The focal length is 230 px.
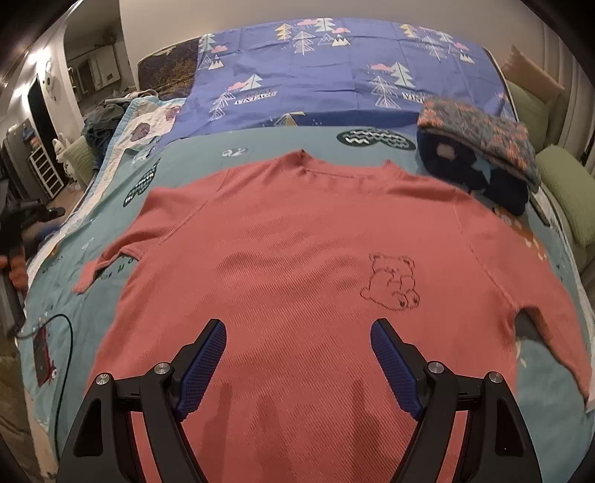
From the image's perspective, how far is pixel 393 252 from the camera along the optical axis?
19.2cm

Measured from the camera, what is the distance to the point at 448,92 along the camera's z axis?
55.4 cm

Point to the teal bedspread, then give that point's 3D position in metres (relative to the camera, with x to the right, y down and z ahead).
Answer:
[260, 147], at (-0.065, -0.192, 0.348)

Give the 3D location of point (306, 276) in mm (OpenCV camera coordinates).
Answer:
(6, 13, 182)

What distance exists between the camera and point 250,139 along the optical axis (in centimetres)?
37.8

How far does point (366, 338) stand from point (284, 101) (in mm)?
732

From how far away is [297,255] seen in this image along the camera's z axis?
0.196m

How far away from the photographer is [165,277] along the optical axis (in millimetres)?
191

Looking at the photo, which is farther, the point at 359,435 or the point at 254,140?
the point at 254,140

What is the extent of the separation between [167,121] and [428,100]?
100.6cm

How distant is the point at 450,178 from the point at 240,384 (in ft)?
1.164

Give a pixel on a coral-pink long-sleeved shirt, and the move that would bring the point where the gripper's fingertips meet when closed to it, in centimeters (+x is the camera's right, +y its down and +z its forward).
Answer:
(290, 260), offset (-0.8, -3.7, 6.4)

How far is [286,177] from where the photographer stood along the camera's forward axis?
0.270 metres

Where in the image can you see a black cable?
(71, 340)

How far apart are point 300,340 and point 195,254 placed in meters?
0.129

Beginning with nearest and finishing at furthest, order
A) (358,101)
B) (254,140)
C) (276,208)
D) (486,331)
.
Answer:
(486,331) < (276,208) < (254,140) < (358,101)

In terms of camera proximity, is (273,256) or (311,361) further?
(273,256)

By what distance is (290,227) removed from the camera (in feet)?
0.718

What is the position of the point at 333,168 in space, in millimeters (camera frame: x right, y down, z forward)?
(44, -121, 280)

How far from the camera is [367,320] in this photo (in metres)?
0.157

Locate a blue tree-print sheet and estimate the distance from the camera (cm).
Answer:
[335,67], 62.1 cm
